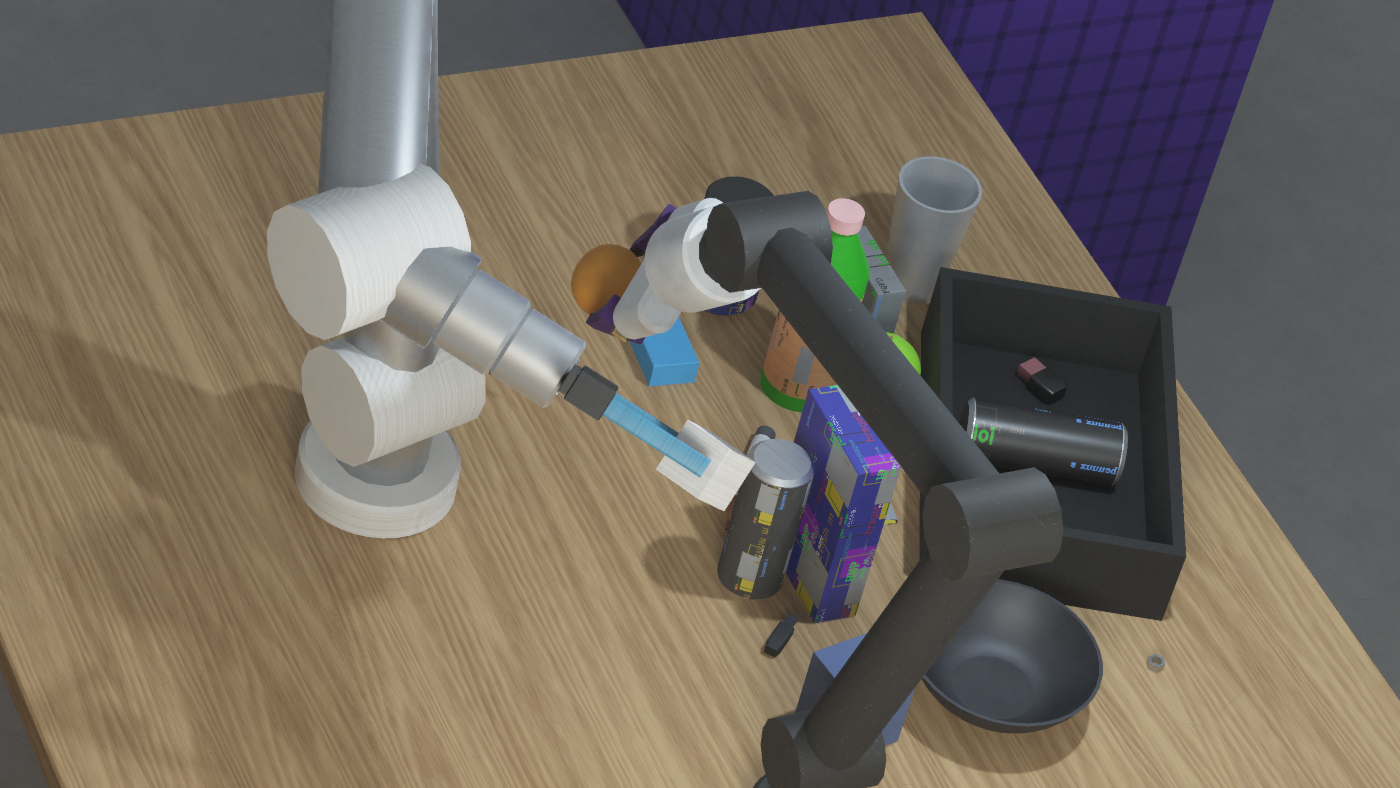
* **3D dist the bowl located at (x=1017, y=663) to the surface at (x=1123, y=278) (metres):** 1.27
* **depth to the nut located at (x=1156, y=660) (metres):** 3.32
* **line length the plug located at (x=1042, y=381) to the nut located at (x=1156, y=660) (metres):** 0.30
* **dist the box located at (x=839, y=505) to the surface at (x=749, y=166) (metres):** 0.55
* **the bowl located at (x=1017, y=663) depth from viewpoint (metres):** 3.28
